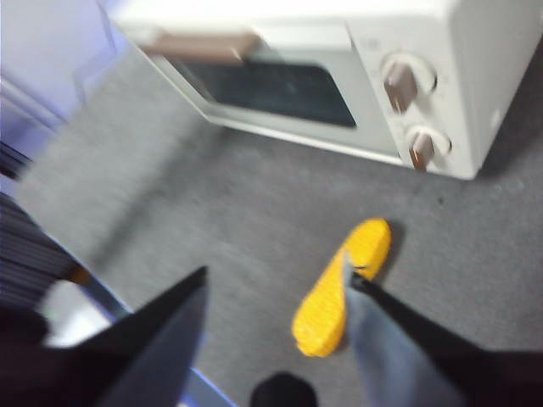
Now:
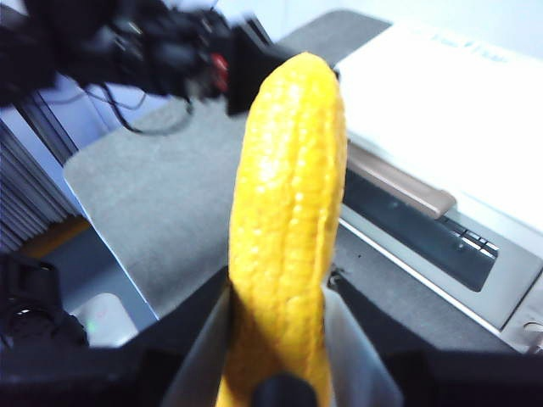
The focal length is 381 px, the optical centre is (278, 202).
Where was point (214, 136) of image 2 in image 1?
[128, 105]
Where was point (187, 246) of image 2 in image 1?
[120, 213]
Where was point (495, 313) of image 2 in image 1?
[383, 140]
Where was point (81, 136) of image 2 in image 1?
hidden
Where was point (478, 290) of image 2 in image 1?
[355, 125]
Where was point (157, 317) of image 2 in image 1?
[104, 285]
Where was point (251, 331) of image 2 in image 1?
moved
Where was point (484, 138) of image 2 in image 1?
out of view
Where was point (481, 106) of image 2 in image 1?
out of view
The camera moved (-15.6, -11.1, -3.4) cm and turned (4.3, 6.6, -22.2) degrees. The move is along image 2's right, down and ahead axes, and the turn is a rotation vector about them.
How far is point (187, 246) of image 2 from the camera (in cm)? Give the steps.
Same point in image 1: (120, 213)
Lens distortion: small
With the camera's turn undone = (120, 213) rotated by (-4.3, -6.6, 22.2) degrees = (70, 170)
Disparity in x = 70 - 187 = -117 px
Pixels from centre = 70 - 278 = -208 px
Depth = (focal length * move right - pixels from centre * move ahead) / disparity = (381 * (-15.6) - (-208) * (-3.4)) / (-117) = (-5943.6 - 707.2) / (-117) = -6650.8 / (-117) = 56.8 cm
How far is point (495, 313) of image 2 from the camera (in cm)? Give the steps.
Same point in image 1: (383, 140)
Lens distortion: small
With the camera's turn undone = (383, 140) rotated by (-4.3, -6.6, 22.2) degrees = (347, 204)
Disparity in x = 347 - 495 = -148 px
Pixels from centre = 347 - 278 = 69 px
Depth = (focal length * move right - pixels from centre * move ahead) / disparity = (381 * (-15.6) - 69 * (-3.4)) / (-148) = (-5943.6 - (-234.6)) / (-148) = -5709 / (-148) = 38.6 cm
